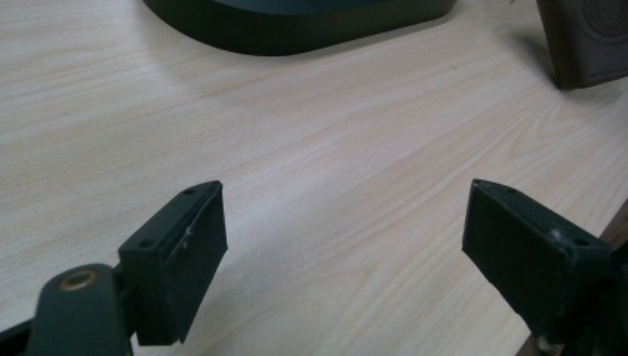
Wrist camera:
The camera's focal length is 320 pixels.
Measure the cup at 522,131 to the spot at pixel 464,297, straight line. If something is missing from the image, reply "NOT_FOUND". NOT_FOUND
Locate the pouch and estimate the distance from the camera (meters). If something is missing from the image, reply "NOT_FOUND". 590,40, 0.258 m
